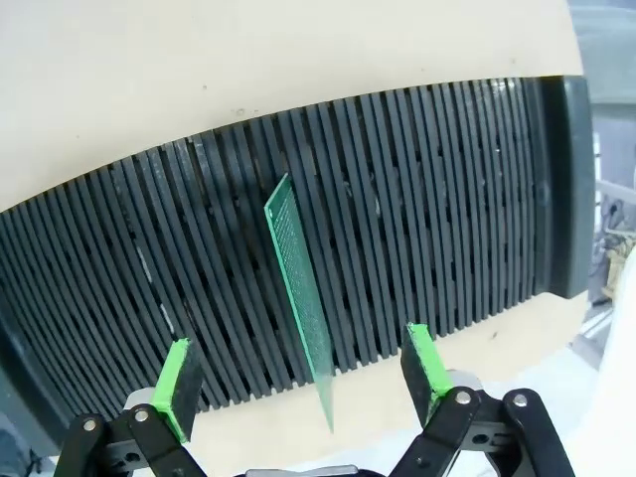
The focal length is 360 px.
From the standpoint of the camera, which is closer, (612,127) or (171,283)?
(171,283)

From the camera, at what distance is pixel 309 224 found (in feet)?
0.673

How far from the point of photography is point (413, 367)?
0.387ft

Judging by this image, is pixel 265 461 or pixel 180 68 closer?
pixel 180 68

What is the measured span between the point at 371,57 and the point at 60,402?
326 millimetres

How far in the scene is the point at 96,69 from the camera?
170 millimetres

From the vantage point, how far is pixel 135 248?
18.9cm

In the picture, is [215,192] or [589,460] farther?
[589,460]

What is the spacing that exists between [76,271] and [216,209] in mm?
97

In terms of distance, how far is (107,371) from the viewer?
0.204m

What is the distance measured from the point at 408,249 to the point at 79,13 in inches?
10.44

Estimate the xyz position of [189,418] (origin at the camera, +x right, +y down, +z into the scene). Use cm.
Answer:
(-4.4, 5.8, 10.6)

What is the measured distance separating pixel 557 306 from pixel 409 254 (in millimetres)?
209

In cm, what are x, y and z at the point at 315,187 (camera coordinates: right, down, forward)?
(-0.2, -3.3, 19.9)

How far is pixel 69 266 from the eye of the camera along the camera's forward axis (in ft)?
0.594

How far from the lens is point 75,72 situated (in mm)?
166

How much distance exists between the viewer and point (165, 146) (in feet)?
0.576
